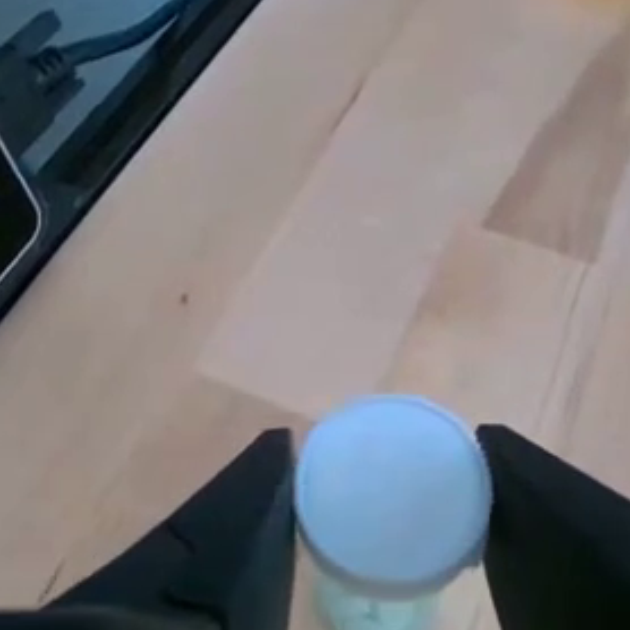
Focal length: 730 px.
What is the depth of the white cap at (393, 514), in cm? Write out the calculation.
Real size ≈ 2.6 cm
Edges: (393, 395), (393, 597)
Size in pixels = 597 - 395 = 202 px
Distance = focal length × real size / size in pixels = 730 × 2.6 / 202 = 9.4 cm
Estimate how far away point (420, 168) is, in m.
0.21
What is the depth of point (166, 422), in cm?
16.8
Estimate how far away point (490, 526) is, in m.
0.09
